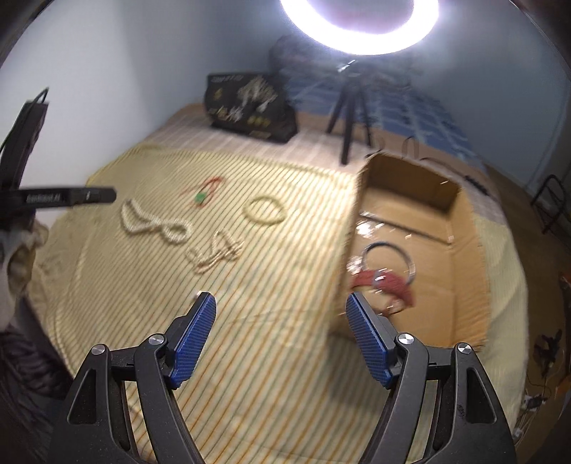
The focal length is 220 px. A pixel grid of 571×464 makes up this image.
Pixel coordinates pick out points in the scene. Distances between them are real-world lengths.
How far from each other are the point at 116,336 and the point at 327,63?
123.3 cm

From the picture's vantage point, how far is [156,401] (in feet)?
0.14

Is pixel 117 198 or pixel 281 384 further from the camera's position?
pixel 117 198

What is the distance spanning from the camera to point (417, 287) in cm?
21.9

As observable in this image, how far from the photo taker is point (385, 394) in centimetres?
15.6

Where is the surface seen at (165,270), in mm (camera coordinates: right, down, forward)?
(-147, 42, 250)

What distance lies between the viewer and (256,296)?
0.23 meters

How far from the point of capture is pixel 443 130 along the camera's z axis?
596 millimetres

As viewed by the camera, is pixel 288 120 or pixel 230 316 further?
pixel 288 120

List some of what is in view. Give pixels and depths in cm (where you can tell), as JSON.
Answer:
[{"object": "open cardboard box", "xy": [460, 271], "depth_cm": 21.1}, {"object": "thin ring bangle", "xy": [389, 253]}]

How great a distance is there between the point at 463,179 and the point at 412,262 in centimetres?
32.9

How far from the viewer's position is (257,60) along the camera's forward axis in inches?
31.71

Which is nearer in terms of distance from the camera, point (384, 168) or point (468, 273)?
point (468, 273)

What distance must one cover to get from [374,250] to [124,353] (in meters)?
0.27

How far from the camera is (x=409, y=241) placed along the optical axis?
0.853ft

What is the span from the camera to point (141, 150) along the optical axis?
0.44 meters

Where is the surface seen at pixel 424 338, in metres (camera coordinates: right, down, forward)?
(0.155, 0.109, 0.182)

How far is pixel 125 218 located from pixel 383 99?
1.00 metres
